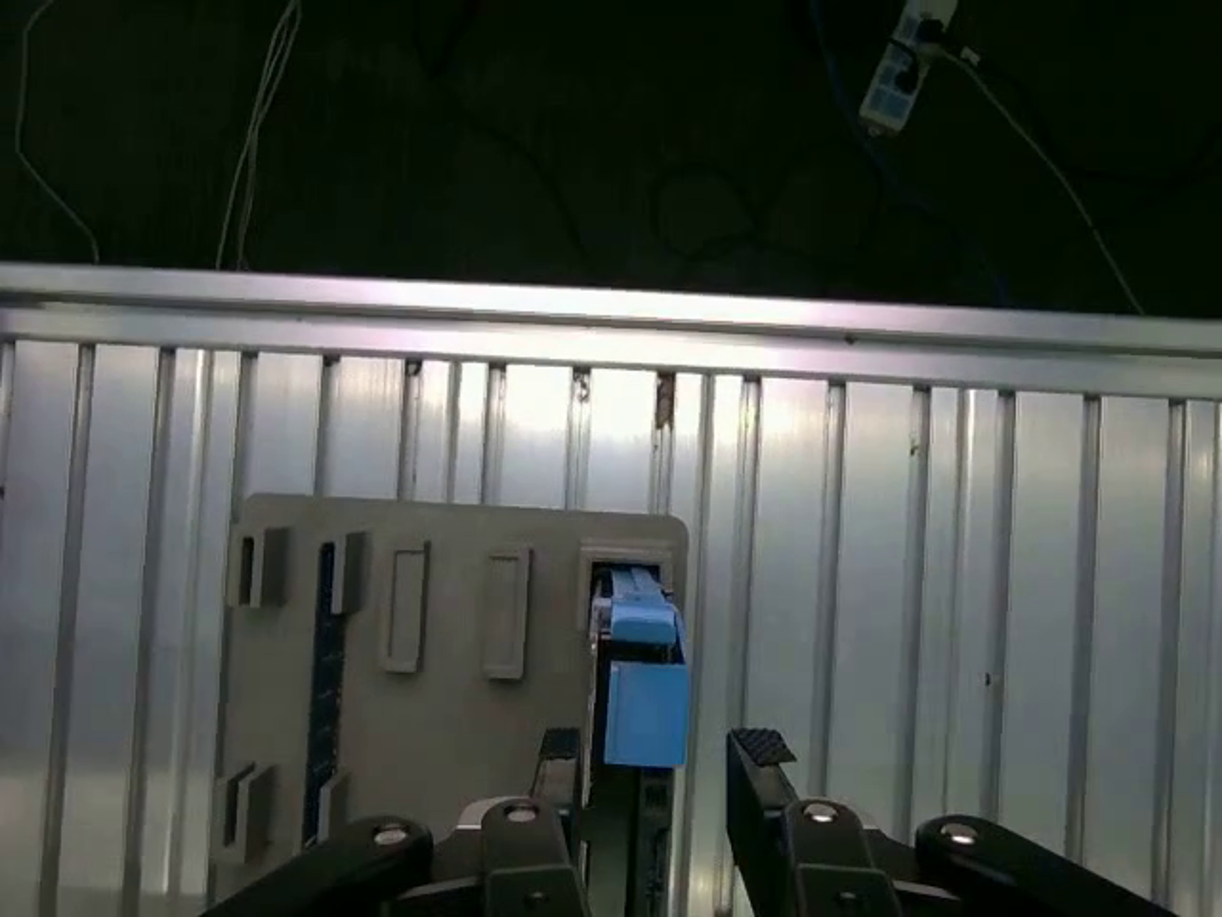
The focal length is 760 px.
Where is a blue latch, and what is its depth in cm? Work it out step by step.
Location: (646, 692)
Edge pixels: (609, 666), (685, 669)
Size in pixels = sqrt((685 - 609)^2 + (669 - 666)^2) = 76 px
Actual size: about 2.0 cm
Distance = focal length * actual size / size in pixels = 760 * 2.0 / 76 = 20.0 cm
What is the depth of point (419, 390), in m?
0.36
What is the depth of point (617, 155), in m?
1.20
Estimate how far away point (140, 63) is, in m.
1.24
